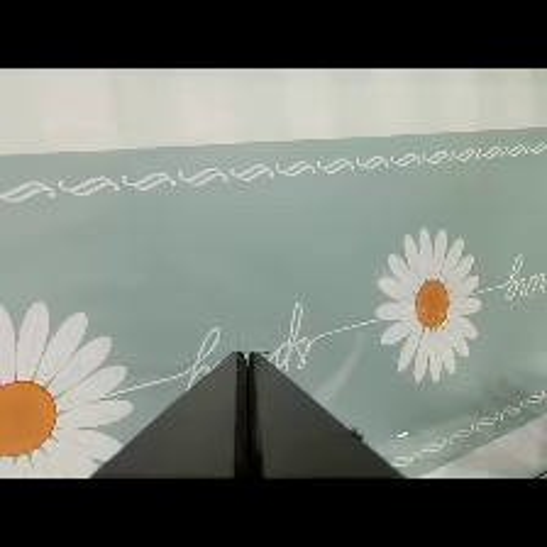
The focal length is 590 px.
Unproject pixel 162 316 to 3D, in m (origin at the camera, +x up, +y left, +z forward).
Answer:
(-0.019, 0.053, 0.334)

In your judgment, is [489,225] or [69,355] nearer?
[69,355]

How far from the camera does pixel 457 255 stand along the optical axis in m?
0.470

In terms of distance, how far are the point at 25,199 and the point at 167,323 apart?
0.332 ft

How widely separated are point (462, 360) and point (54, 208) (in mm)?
339

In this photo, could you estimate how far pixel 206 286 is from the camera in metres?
0.349

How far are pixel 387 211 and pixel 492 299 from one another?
0.141m

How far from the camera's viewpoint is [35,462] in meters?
0.298

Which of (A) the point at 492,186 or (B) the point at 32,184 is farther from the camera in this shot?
(A) the point at 492,186

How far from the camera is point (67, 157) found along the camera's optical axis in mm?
303

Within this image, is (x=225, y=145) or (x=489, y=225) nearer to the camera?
(x=225, y=145)

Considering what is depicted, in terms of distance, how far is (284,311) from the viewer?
1.246 ft

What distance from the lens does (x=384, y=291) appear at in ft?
1.403

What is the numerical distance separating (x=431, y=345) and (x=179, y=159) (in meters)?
0.247

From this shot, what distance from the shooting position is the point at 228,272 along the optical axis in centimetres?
35.6

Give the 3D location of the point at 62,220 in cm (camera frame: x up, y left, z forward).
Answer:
(3.2, 9.9, 30.3)

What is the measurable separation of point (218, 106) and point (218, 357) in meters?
0.151

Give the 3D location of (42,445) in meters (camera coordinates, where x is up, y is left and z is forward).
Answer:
(-0.083, 0.109, 0.300)

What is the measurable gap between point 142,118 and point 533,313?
391mm

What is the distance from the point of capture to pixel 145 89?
0.324m

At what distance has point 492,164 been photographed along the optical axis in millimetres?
490
